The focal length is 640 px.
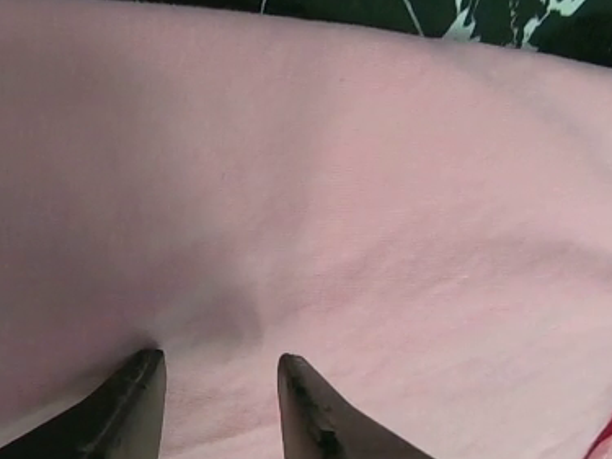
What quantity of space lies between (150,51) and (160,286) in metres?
0.050

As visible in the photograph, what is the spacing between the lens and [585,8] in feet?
0.633

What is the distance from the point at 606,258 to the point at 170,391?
0.589 ft

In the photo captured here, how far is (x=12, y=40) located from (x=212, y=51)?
0.038 m

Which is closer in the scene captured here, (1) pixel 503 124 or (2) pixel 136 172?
(2) pixel 136 172

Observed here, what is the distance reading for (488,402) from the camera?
0.253 metres

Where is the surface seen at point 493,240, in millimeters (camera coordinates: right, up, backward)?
(57, -4, -205)

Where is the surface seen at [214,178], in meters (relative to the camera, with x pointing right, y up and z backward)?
(-0.020, 0.011, -0.136)

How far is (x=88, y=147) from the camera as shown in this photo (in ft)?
0.382

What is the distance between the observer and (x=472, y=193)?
19.1cm

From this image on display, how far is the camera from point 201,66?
125 mm

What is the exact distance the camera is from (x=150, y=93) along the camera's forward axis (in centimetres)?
12.1

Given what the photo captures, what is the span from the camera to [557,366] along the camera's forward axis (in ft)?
0.900

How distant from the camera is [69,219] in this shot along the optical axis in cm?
12.0

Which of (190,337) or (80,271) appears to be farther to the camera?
(190,337)

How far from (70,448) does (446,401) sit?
175mm

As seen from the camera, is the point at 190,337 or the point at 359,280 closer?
the point at 190,337

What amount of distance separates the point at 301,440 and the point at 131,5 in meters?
0.082

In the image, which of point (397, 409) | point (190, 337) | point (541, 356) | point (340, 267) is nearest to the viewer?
point (190, 337)

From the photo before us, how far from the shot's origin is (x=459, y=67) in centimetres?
16.9

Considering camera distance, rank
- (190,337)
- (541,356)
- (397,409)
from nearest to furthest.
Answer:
(190,337), (397,409), (541,356)

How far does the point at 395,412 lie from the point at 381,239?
0.070 m

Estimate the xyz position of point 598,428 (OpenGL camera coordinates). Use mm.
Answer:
(145, -100, -330)
